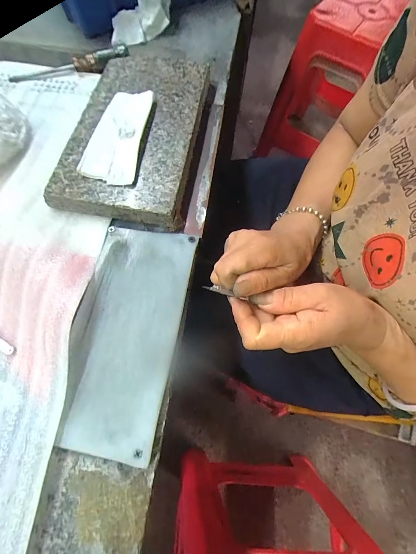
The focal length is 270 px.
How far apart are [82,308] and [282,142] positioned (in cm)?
114.9

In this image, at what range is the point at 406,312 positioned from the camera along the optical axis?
215 mm

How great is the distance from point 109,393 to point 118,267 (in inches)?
4.48

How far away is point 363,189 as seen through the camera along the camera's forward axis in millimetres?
242

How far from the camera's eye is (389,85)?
250 mm

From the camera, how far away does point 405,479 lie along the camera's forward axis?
772 millimetres

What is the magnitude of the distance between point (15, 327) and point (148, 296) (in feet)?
0.387

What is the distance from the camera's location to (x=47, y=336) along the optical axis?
0.223 m

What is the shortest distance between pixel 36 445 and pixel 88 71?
1.545ft

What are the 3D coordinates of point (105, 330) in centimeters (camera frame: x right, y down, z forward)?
(-9.1, 4.8, 23.9)

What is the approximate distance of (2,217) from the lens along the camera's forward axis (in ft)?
0.936

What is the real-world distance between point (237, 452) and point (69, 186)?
2.691 feet

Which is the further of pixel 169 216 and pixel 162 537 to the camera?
pixel 162 537

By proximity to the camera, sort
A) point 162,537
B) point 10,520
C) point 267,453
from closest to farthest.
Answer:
1. point 10,520
2. point 162,537
3. point 267,453

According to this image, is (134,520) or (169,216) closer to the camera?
(134,520)

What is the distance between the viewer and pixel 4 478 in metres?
0.199

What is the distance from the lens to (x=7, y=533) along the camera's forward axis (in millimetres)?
186

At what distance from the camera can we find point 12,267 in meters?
0.250

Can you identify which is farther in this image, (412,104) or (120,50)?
(120,50)

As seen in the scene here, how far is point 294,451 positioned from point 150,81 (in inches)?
37.40

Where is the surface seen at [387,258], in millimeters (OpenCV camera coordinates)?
(151, -15, 228)

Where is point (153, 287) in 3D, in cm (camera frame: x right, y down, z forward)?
(-5.1, 1.0, 25.5)

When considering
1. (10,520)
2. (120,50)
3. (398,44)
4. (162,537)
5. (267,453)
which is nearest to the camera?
(10,520)
